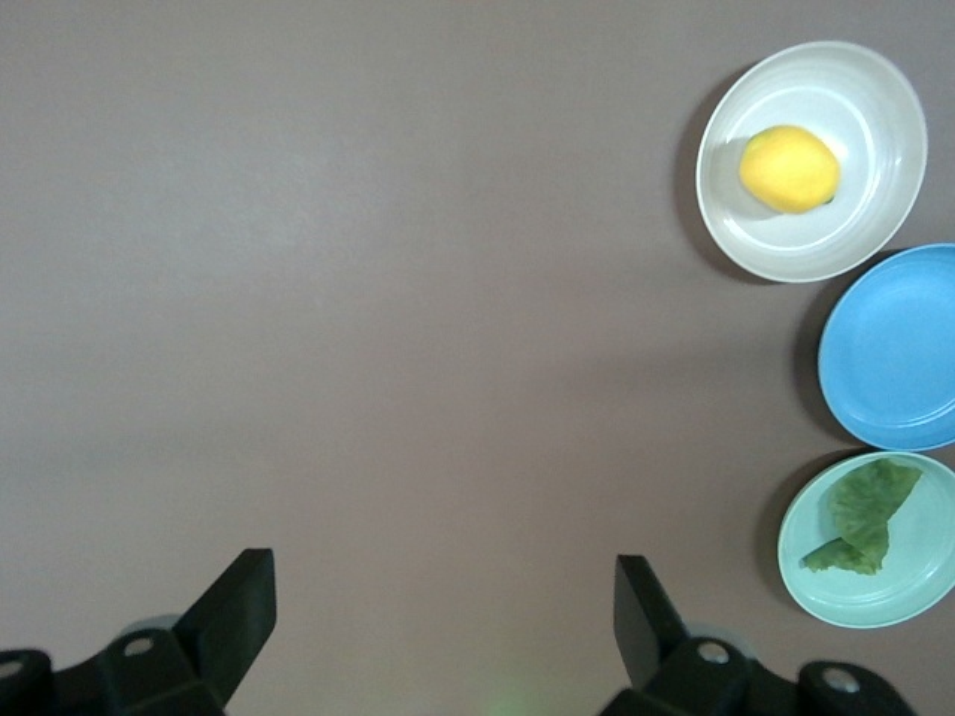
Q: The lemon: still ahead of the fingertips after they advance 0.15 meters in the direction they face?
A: Yep
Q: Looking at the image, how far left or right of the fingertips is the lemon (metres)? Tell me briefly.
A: Approximately 0.253 meters right.
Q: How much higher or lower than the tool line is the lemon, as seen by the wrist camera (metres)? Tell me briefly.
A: Should be 0.195 meters up.
